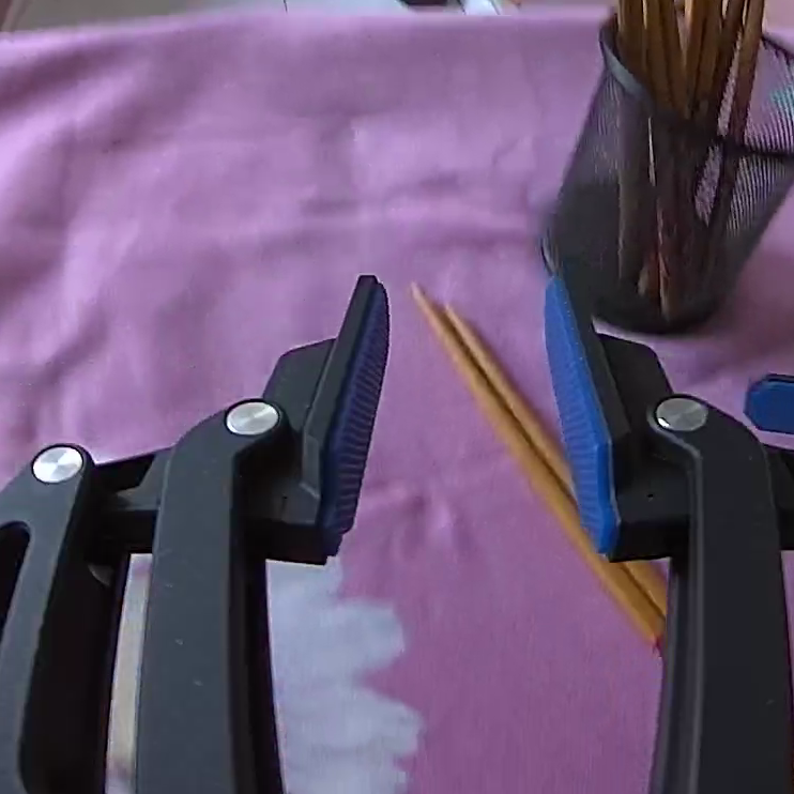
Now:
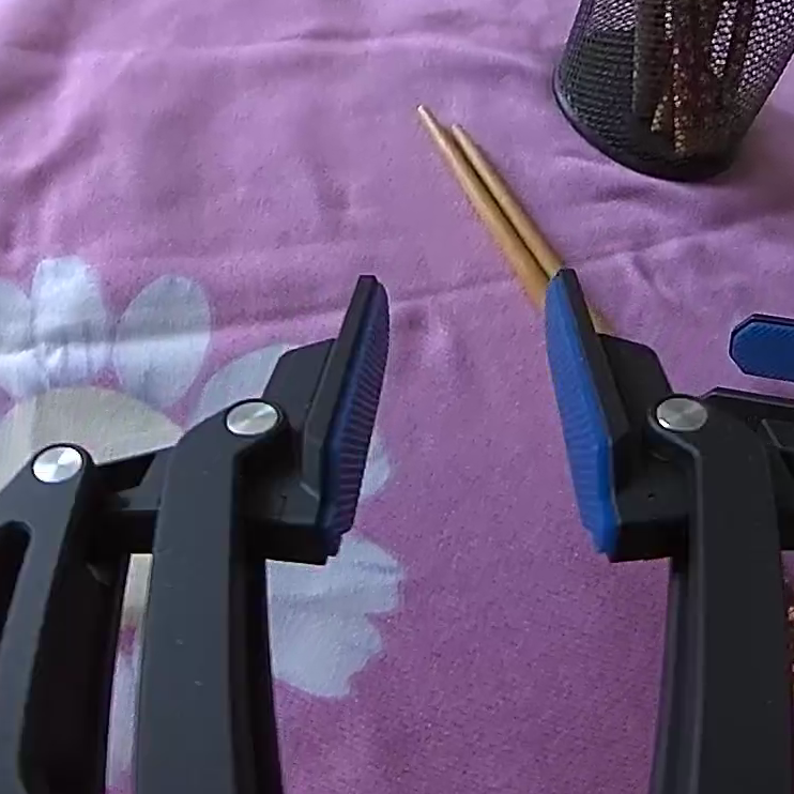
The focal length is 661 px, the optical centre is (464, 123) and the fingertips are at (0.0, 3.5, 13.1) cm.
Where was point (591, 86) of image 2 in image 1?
[578, 246]
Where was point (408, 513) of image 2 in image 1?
[424, 671]
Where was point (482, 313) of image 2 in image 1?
[483, 490]
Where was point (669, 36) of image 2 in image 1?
[653, 205]
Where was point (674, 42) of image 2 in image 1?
[658, 210]
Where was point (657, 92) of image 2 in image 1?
[642, 258]
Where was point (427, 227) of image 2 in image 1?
[426, 411]
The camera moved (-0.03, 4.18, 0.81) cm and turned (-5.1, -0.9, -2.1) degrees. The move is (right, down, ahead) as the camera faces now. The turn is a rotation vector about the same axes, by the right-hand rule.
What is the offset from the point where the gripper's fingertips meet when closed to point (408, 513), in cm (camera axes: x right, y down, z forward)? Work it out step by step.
In image 1: (424, 671)
Lens distortion: too large to triangulate
Depth by eye ≈ 13.1 cm
Right of the camera ≈ -1.3 cm
Down from the camera ≈ 8.9 cm
Offset = (right, down, depth) - fingertips = (-1.3, 8.9, 13.1) - (0.0, 3.5, 13.1) = (-1.3, 5.4, 0.0) cm
If I closed now, would that point be between the fingertips? no
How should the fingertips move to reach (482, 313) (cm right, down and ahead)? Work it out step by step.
In image 1: (483, 490)
Lens distortion: too large to triangulate
Depth by eye ≈ 17.4 cm
Right of the camera = (x - centre x) · depth / focal length = (482 - 464) · 17.4 / 661 = 0.5 cm
Down from the camera = (y - centre y) · depth / focal length = (313 - 123) · 17.4 / 661 = 5.0 cm
Offset = (right, down, depth) - fingertips = (0.5, 5.0, 17.4) - (0.0, 3.5, 13.1) = (0.5, 1.5, 4.3) cm
If I closed now, would that point be between the fingertips? no
